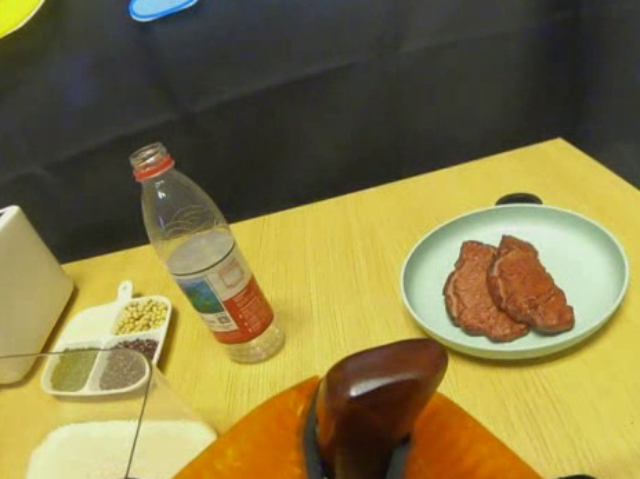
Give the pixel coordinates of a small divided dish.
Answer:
[105, 349]

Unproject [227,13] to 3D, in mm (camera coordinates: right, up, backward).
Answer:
(-141, 367, -556)

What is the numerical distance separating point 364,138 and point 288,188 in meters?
0.150

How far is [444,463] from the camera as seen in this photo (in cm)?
9.3

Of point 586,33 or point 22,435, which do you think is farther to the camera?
point 586,33

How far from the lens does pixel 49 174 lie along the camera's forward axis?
26.40 inches

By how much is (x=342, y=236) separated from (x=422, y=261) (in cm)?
14.0

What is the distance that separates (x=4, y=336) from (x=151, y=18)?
53.5cm

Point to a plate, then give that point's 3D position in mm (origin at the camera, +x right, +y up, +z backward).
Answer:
(596, 253), at (244, -21, -341)

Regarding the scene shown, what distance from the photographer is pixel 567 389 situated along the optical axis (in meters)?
0.264

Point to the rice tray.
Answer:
(91, 467)

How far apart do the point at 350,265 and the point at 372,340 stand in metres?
0.126

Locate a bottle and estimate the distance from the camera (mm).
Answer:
[202, 260], 330 mm

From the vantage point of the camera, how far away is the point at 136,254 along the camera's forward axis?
2.146 ft

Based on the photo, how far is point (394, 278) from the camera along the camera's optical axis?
0.437m

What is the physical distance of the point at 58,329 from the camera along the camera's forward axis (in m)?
0.516

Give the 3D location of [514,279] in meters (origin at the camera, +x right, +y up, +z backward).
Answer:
(0.155, -0.040, -0.331)

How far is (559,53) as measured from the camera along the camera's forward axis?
582 millimetres

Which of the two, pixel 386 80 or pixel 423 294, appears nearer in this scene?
pixel 423 294

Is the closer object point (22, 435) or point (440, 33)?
point (22, 435)

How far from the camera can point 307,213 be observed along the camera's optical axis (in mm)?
613
